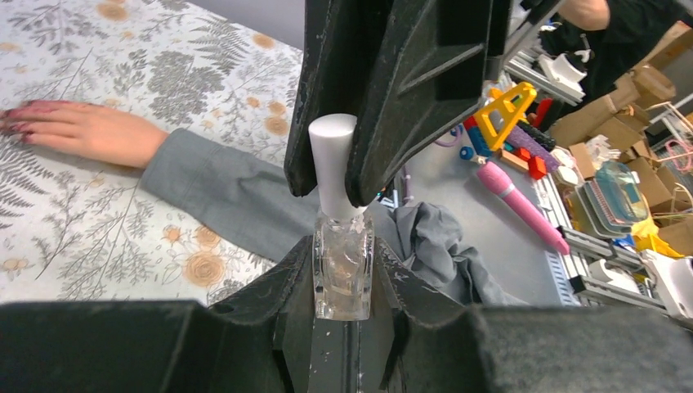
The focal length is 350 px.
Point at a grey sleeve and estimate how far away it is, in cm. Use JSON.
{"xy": [205, 176], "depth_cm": 40.4}
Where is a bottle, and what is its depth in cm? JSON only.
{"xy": [342, 237], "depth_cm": 11.8}
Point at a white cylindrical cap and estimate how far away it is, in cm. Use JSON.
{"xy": [330, 128], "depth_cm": 10.2}
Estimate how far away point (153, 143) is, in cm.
39.2
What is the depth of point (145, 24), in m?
0.55
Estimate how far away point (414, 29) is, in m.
0.10
